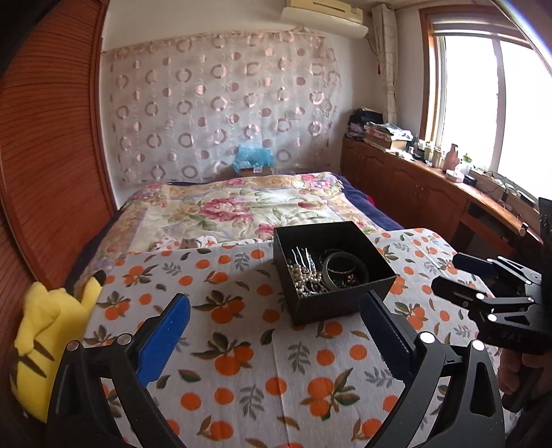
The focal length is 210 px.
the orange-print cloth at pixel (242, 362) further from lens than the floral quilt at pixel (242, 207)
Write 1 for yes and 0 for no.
0
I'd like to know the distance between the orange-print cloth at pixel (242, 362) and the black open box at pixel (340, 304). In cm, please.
12.5
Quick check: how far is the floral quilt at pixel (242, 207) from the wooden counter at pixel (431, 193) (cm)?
124.5
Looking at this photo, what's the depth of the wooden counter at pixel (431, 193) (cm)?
114.1
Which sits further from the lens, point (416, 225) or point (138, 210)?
point (416, 225)
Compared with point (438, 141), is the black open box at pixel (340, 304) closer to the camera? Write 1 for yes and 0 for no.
1
